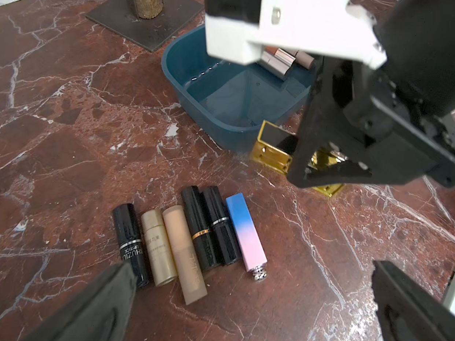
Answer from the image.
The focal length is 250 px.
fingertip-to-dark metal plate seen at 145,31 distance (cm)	41.2
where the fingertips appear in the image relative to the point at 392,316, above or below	above
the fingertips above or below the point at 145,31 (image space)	below
